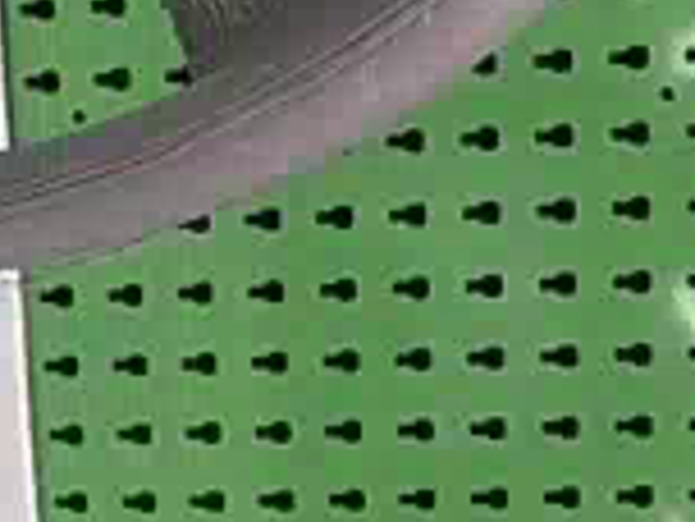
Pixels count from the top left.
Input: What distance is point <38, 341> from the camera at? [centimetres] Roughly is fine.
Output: 70 centimetres
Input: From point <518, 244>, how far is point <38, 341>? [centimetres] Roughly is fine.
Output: 34 centimetres
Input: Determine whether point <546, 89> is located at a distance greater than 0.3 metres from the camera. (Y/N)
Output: Y
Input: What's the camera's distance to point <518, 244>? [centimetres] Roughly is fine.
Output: 64 centimetres
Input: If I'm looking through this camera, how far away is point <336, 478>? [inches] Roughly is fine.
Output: 27 inches
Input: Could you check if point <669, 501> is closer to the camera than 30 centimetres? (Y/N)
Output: N
